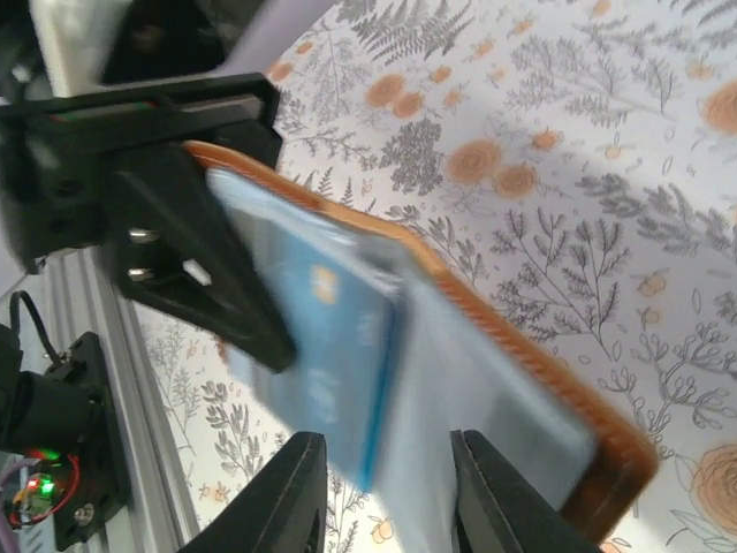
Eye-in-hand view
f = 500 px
Operator: What's the distance from my viewpoint to point 722,98? (Unit: millimetres) Leave out the unit.
Robot: 297
Operator: How far away does point 685,216 sit from the point where this was shot? (Unit: millimetres) Leave out the unit.
Robot: 275
Operator: How far into the scene is point 112,486, counting from the camera? (Unit: millimetres) Leave out the unit.
Robot: 383
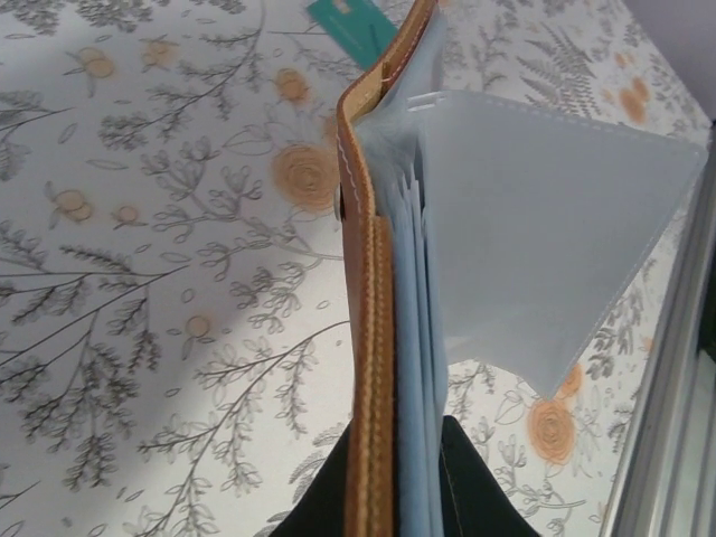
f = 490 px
Operator: What's the distance from my viewpoint to point 282,116? (Unit: millimetres) Leave out the unit.
Robot: 261
Operator: How far away does point 512,468 sit from the point where this was shot? (Unit: millimetres) Leave out the unit.
Robot: 260
Operator: How far into the scene is point 216,482, counting from the camera? (Unit: millimetres) Leave out the unit.
Robot: 192
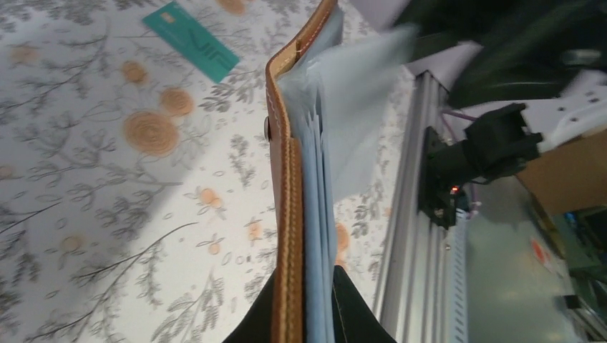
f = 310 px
Operator: What's the distance from my viewpoint to point 552,135? (Unit: millimetres) Leave out the unit.
Robot: 374
Operator: How far away does point 142,178 sit from the point where this was shot? (Unit: millimetres) Leave out the unit.
Robot: 223
Operator: How far into the scene is point 381,30, counting from the camera? (Unit: millimetres) Leave out the unit.
Robot: 634
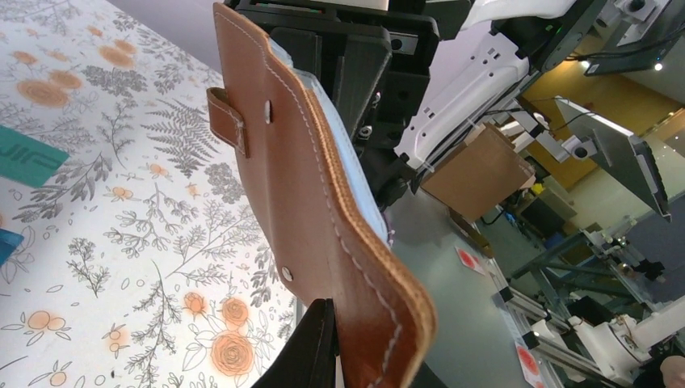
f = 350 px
Operator: What's the distance from my viewpoint to point 392,208? (Unit: millimetres) Leave out the unit.
Robot: 730
Operator: How far away does point 42,94 sit from the point where this was shot? (Unit: millimetres) Leave out the unit.
Robot: 356
Operator: How far into the scene is point 365,229, counting from the camera? (Unit: millimetres) Leave out the unit.
Robot: 63
